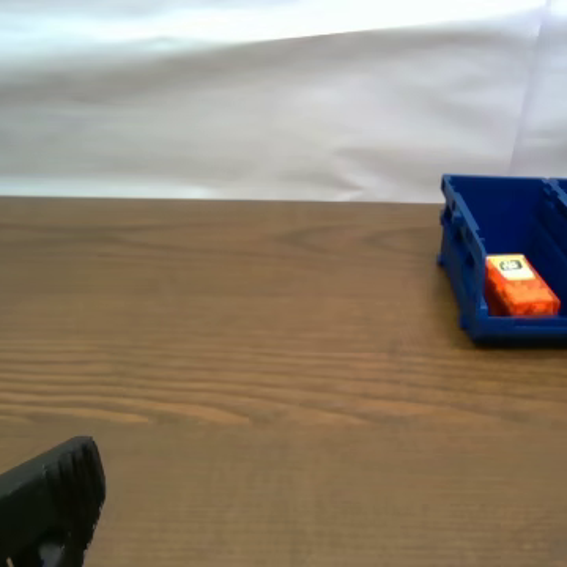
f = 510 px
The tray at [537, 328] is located 0.303 m from the end effector's fingertips.
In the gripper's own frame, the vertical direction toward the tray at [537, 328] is down.
